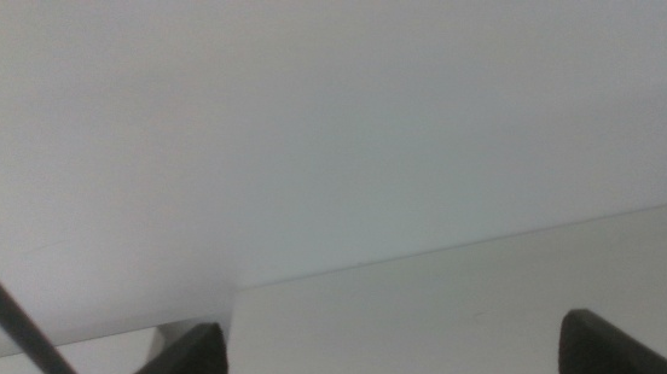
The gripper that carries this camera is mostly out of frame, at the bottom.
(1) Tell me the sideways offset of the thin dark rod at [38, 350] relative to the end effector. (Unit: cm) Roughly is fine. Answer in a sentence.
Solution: My estimate is 26 centimeters left.
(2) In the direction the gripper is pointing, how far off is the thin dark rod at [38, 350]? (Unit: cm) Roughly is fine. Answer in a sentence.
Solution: That'd be 25 centimeters.
